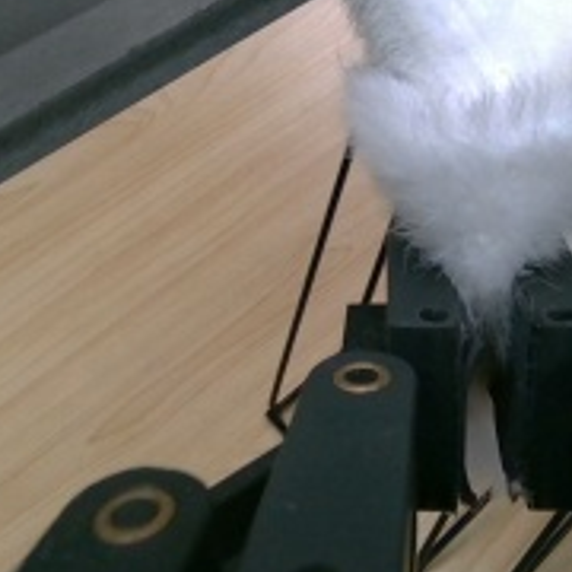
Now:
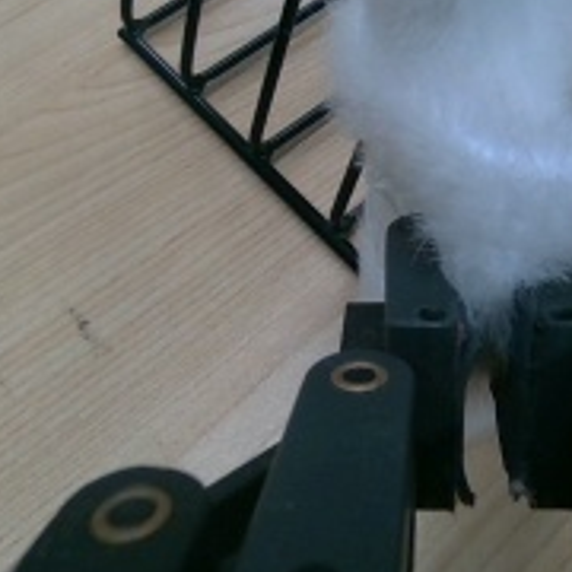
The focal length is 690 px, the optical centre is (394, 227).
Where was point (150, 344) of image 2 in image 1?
out of view
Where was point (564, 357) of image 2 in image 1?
on the gripper
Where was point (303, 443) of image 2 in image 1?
on the gripper
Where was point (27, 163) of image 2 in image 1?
hidden
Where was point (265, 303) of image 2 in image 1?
out of view
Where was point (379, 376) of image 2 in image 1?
on the gripper
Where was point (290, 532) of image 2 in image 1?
on the gripper
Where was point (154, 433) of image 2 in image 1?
out of view
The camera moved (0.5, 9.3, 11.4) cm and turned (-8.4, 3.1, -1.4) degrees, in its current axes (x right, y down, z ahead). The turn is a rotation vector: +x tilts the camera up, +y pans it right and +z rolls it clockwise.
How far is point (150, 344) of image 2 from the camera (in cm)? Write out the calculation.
Match in image 1: out of view, so can't triangulate
Depth ≈ 16.2 cm
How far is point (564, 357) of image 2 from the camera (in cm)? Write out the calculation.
Match in image 1: it moves with the camera, so can't triangulate
Depth ≈ 7.7 cm
